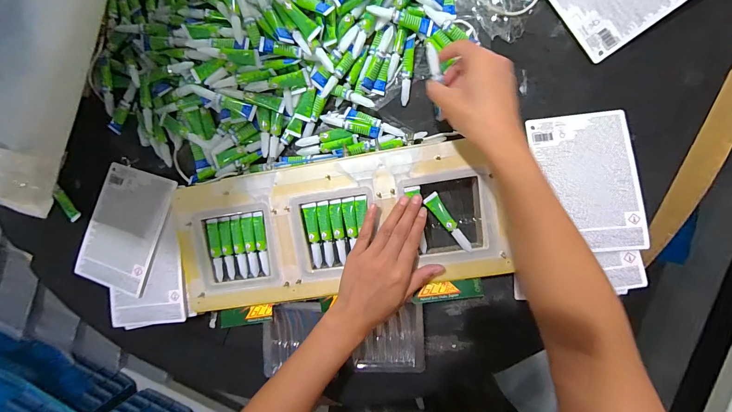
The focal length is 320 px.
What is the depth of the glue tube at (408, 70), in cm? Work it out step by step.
Edge pixels: (411, 35), (402, 106)
True span ≈ 9.1 cm
Span in pixels = sqrt((411 - 402)^2 + (106 - 35)^2) = 72 px
Depth = focal length * true span / span in pixels = 320 * 9.1 / 72 = 40.4 cm
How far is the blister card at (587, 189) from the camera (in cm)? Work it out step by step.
Edge pixels: (574, 114), (602, 252)
True span ≈ 17.0 cm
Span in pixels = sqrt((602 - 574)^2 + (252 - 114)^2) = 141 px
Depth = focal length * true span / span in pixels = 320 * 17.0 / 141 = 38.6 cm
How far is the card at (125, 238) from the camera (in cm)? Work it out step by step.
Edge pixels: (145, 171), (104, 286)
True span ≈ 17.3 cm
Span in pixels = sqrt((145 - 104)^2 + (286 - 171)^2) = 122 px
Depth = focal length * true span / span in pixels = 320 * 17.3 / 122 = 45.4 cm
